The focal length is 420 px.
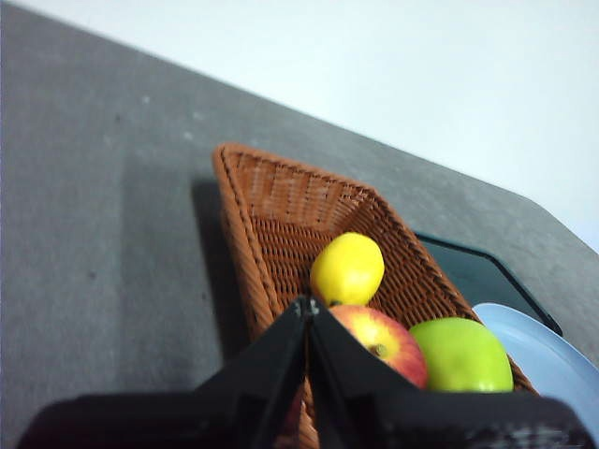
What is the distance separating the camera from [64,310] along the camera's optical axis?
0.241 m

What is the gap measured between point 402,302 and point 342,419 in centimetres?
30.3

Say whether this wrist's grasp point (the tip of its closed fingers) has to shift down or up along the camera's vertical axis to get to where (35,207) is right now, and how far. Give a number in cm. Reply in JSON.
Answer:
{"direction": "up", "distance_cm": 4.2}

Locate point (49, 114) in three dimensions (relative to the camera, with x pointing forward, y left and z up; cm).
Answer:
(38.5, 23.2, 10.0)

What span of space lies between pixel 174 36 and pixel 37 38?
202 mm

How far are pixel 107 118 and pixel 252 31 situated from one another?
1.120ft

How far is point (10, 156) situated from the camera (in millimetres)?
317

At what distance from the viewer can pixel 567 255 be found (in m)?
0.862

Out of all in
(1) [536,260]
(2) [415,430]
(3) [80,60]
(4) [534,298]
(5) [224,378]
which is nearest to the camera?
(2) [415,430]

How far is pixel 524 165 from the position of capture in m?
1.002

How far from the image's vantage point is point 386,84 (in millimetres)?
794

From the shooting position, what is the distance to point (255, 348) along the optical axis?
9.6 centimetres

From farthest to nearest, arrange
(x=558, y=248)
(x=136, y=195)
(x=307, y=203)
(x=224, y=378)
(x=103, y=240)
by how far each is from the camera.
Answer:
(x=558, y=248) > (x=307, y=203) > (x=136, y=195) > (x=103, y=240) > (x=224, y=378)

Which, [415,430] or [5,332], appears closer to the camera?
[415,430]

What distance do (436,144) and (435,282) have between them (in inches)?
24.24

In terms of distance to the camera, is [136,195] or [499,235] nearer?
[136,195]

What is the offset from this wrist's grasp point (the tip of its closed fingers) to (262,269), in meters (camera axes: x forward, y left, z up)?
(0.130, 0.027, 0.003)

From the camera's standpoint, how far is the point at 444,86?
0.823 m

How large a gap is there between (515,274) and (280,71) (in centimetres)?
50.0

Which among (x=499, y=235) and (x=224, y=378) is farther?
(x=499, y=235)

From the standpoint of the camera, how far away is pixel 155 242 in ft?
1.046

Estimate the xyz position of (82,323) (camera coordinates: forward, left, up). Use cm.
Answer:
(24.1, 12.6, -5.5)

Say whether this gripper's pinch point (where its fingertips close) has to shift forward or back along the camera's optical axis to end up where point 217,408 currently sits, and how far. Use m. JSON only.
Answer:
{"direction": "back", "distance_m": 0.069}

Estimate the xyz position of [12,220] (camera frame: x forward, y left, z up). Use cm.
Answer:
(27.2, 18.7, 0.3)

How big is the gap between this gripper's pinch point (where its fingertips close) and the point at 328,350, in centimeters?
2.9

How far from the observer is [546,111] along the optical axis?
0.913m

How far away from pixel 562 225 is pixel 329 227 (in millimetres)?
879
